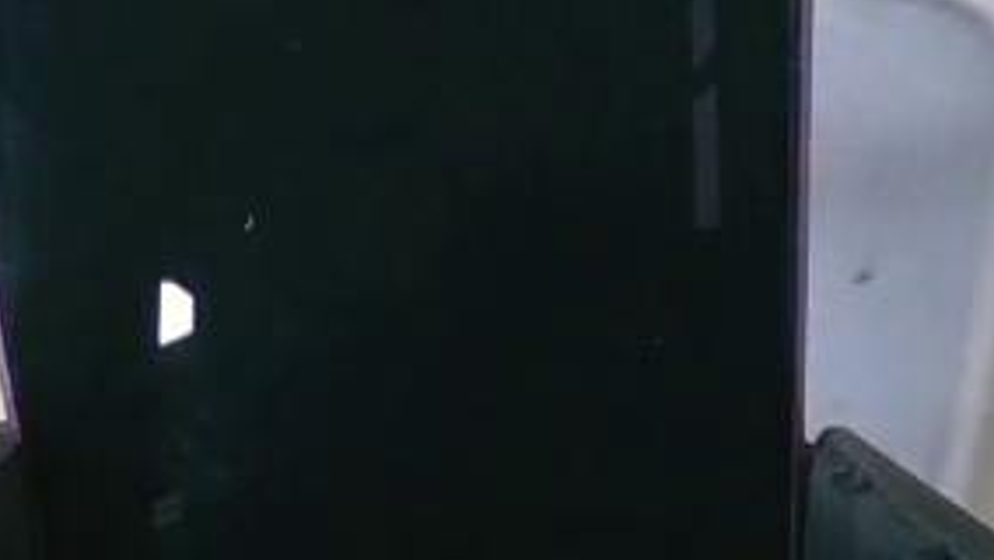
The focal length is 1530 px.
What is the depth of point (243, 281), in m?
0.128
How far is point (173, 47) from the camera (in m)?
0.121
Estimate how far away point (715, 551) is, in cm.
13.4
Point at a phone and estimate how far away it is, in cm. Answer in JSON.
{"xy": [376, 71], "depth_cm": 12.1}
